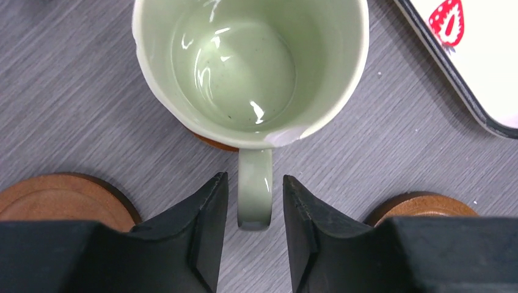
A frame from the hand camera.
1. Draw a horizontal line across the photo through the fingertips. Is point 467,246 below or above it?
below
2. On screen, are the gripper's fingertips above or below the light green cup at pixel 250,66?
below
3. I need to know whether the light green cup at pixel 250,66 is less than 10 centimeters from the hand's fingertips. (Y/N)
Y
